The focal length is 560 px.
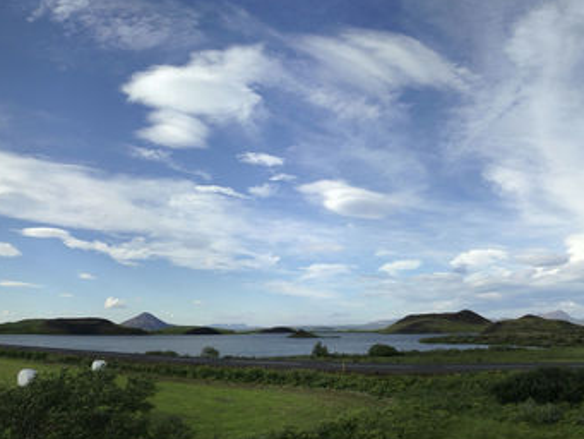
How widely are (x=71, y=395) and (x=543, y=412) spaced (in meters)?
22.1

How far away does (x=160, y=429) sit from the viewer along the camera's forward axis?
57.2ft

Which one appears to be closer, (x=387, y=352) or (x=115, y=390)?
(x=115, y=390)

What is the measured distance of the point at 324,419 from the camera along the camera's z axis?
87.7ft

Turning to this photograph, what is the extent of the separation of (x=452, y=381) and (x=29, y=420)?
2925cm

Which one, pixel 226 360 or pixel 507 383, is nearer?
pixel 507 383

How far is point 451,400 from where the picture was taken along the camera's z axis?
3114 centimetres

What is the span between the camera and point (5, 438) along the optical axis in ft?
47.3

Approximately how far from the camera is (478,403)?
30514mm

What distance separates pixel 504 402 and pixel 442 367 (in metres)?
14.6

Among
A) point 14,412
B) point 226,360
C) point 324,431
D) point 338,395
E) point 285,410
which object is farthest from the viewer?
point 226,360

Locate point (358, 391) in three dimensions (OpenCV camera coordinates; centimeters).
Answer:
(447, 1162, 3752)

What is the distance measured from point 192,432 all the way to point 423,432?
10136 mm

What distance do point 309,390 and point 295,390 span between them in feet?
3.33

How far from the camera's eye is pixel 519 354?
209 ft

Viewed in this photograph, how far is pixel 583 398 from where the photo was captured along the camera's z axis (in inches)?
1224

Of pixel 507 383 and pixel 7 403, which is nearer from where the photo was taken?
pixel 7 403

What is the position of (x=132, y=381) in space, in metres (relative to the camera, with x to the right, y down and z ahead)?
(-4.66, 4.73, 16.06)

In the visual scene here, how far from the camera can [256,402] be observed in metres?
33.9

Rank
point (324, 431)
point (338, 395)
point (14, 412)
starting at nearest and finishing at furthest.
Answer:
1. point (14, 412)
2. point (324, 431)
3. point (338, 395)

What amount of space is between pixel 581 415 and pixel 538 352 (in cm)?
4414

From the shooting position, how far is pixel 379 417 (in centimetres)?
2599

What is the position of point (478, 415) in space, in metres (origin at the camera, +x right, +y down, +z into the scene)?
(9.25, 9.75, 27.77)
